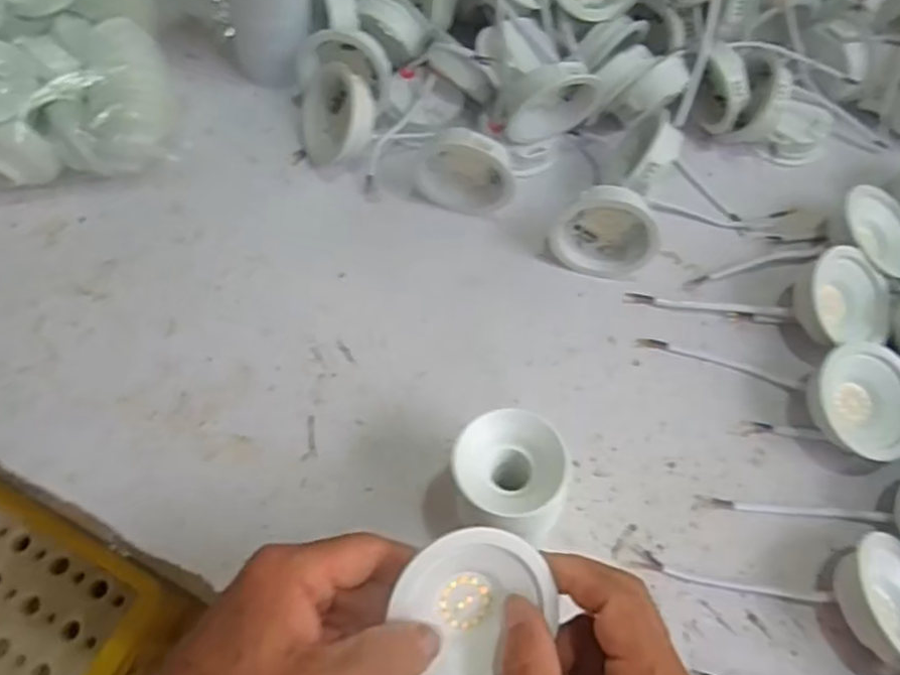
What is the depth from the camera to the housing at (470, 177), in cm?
49.6
